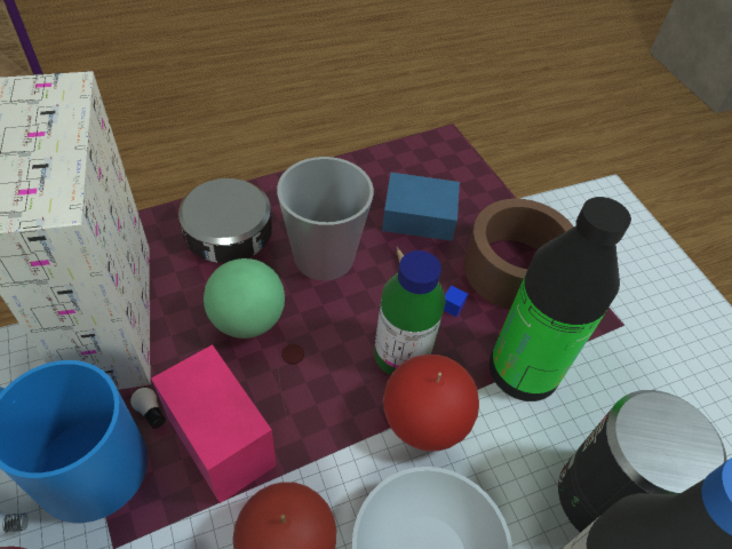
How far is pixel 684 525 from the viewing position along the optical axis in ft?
0.906

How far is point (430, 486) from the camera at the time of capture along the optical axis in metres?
0.455

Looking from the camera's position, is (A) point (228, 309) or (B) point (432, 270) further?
(A) point (228, 309)

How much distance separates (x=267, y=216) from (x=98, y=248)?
211 millimetres

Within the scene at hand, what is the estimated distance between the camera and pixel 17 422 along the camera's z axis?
42.6 cm

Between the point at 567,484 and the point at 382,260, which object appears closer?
the point at 567,484

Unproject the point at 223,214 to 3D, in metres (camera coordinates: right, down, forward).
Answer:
(-0.132, -0.055, 0.584)

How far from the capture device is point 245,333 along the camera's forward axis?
20.13 inches

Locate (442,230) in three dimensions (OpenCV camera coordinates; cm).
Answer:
(7.5, -4.3, 61.9)

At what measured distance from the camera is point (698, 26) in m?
2.075

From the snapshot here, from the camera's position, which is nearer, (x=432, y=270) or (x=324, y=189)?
(x=432, y=270)

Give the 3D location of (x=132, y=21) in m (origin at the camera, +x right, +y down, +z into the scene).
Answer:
(-0.818, -0.886, 2.210)

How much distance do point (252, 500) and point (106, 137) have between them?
0.916 ft

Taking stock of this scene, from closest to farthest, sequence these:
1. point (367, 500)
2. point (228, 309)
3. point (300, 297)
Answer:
point (367, 500), point (228, 309), point (300, 297)

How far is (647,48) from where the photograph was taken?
7.600ft

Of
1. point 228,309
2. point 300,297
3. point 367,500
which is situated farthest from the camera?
point 300,297

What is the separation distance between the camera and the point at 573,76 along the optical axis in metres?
2.179

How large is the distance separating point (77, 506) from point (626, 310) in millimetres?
482

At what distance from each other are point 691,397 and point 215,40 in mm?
2030

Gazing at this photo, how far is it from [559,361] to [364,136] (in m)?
1.524

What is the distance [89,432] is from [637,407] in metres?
0.393

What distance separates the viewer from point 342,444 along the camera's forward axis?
1.613ft

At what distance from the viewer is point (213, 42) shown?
2.161m
